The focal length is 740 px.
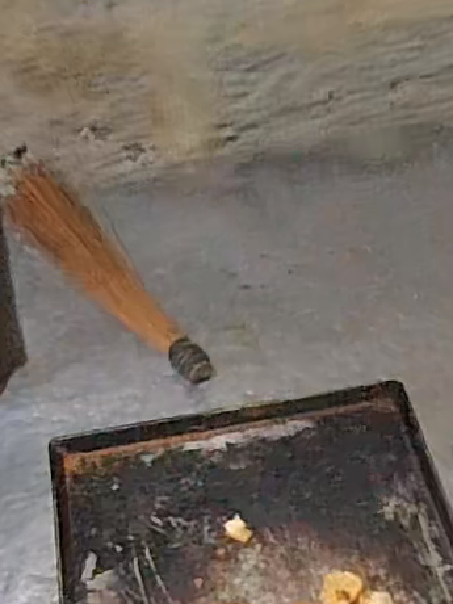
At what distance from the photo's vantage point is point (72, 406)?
74.3 cm

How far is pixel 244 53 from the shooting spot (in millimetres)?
919

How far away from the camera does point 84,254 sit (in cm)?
86.2

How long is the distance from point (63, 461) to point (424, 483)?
1.102ft

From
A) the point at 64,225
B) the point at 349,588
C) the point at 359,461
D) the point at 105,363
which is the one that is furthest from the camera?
the point at 64,225

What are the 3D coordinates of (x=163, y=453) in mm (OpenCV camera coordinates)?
(-60, 145, 700)

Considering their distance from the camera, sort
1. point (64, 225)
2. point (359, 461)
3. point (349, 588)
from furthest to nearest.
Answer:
point (64, 225) > point (359, 461) > point (349, 588)

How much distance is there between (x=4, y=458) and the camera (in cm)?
71.6

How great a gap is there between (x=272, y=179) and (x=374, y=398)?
31.8cm

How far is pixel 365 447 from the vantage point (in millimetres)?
688

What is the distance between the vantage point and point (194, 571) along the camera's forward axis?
0.625 m

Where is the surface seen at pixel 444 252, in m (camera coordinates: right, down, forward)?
(0.245, -0.053, 0.849)

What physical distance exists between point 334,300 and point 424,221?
0.518 feet

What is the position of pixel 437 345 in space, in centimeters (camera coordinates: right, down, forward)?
(22.1, 4.7, 77.2)

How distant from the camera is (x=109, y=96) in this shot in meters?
0.908

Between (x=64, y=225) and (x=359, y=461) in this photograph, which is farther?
(x=64, y=225)

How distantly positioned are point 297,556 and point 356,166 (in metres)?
0.482

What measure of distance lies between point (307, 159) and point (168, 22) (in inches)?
8.37

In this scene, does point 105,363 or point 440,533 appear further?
point 105,363

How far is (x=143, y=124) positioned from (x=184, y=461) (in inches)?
17.09

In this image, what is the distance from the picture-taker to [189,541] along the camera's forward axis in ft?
2.117

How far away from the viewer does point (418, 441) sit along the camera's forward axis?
2.236ft

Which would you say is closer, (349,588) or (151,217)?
(349,588)
